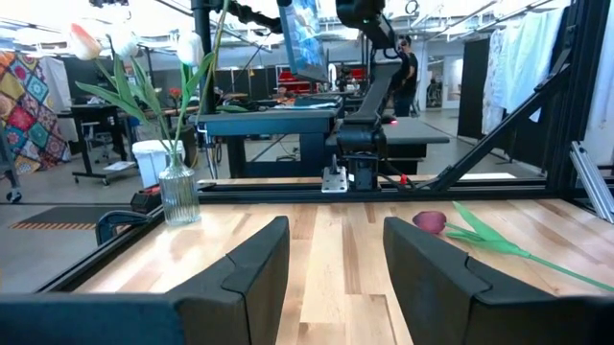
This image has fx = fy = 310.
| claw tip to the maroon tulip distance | 15 inches |
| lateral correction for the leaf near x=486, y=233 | right |
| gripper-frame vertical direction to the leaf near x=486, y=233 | down |
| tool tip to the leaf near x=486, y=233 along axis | 10 inches |
